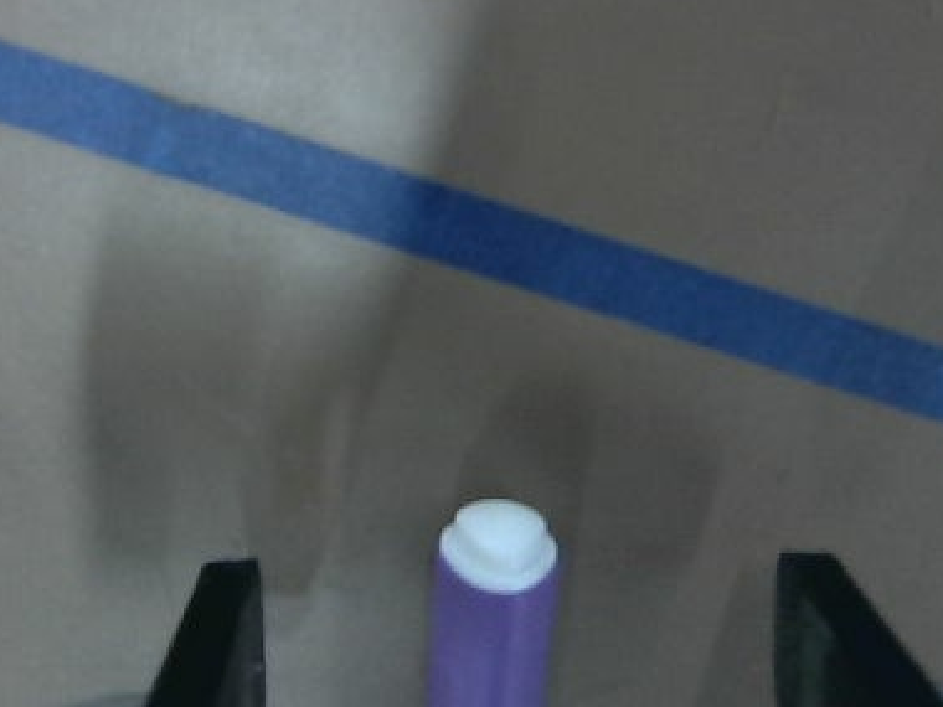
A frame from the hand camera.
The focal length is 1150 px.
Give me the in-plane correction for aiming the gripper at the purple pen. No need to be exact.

4 mm to the left / 7 mm up

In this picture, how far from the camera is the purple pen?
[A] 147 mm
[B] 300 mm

A

